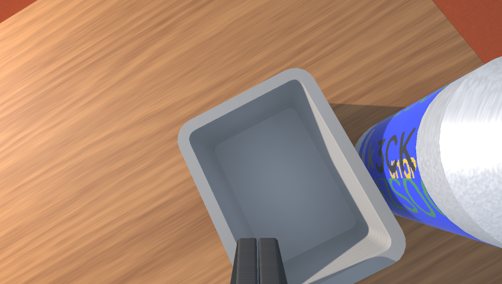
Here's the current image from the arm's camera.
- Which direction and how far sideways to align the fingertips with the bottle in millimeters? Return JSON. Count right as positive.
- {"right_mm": 56}
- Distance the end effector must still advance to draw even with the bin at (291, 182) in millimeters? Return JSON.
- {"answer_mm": 68}
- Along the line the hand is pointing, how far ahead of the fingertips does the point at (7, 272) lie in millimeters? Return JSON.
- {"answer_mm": 52}
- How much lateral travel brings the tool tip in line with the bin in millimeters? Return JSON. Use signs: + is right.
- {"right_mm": 25}
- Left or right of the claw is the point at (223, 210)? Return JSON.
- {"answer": "left"}
